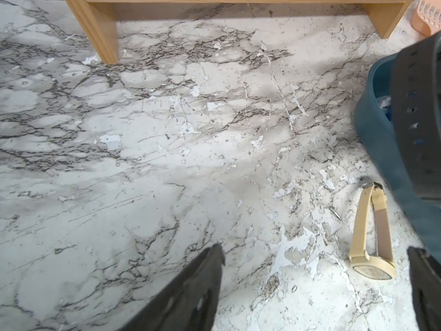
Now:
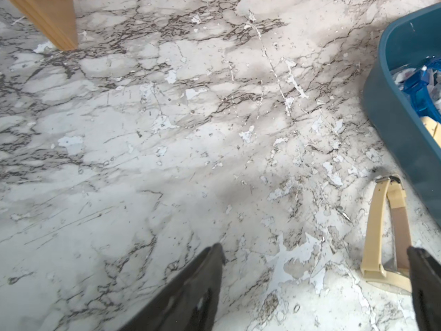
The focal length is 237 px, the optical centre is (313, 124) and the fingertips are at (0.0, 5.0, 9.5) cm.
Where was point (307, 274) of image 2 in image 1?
[304, 261]
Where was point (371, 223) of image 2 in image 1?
[357, 221]
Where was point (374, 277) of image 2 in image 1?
[360, 261]
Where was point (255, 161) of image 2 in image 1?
[263, 165]
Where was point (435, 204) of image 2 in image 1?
[409, 207]
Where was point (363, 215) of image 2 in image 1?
[351, 215]
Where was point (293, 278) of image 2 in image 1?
[292, 263]
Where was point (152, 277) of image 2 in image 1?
[174, 255]
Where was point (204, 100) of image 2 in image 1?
[222, 112]
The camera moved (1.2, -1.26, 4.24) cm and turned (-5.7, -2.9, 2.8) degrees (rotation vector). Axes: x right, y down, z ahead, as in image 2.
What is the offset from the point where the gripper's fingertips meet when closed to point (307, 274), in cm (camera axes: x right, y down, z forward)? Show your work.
Same point in image 1: (304, 261)
Lens distortion: small
With the camera's turn undone = (304, 261) rotated by (5.7, 2.9, -2.8) degrees = (322, 231)
Parallax in y = 231 - 274 = -43 px
Pixels from centre = 231 - 124 = 107 px
Depth = (focal length * move down - pixels from centre * move ahead) / parallax = (237 * (-1.26) - 107 * 4.24) / (-43) = (-298.62 - 453.68) / (-43) = -752.3 / (-43) = 17.5 cm
Right of the camera ≈ -0.4 cm
Down from the camera ≈ 10.4 cm
Offset = (right, down, depth) - fingertips = (-0.4, 10.4, 17.5) - (0.0, 5.0, 9.5) = (-0.4, 5.4, 8.0) cm
Would the fingertips close on that exact spot? no
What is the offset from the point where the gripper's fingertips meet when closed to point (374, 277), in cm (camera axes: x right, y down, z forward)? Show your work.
Same point in image 1: (360, 261)
Lens distortion: small
With the camera's turn undone = (360, 261) rotated by (5.7, 2.9, -2.8) degrees = (376, 230)
Parallax in y = 230 - 277 = -47 px
Pixels from centre = 230 - 124 = 106 px
Depth = (focal length * move down - pixels from centre * move ahead) / parallax = (237 * (-1.26) - 106 * 4.24) / (-47) = (-298.62 - 449.44) / (-47) = -748.06 / (-47) = 15.9 cm
Right of the camera ≈ 4.1 cm
Down from the camera ≈ 9.6 cm
Offset = (right, down, depth) - fingertips = (4.1, 9.6, 15.9) - (0.0, 5.0, 9.5) = (4.1, 4.6, 6.4) cm
Would the fingertips close on that exact spot? no
